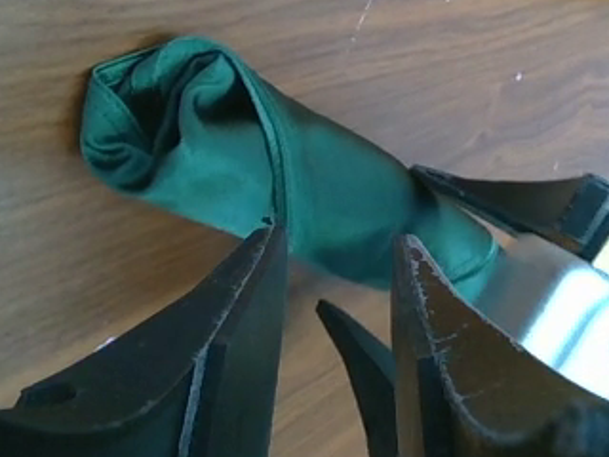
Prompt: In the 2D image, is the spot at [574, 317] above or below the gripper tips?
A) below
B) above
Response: A) below

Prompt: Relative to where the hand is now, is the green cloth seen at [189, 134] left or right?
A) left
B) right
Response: A) left

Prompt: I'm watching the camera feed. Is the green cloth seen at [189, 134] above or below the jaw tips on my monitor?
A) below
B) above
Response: B) above

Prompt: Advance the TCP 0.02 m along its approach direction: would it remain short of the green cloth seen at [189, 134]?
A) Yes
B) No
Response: A) Yes

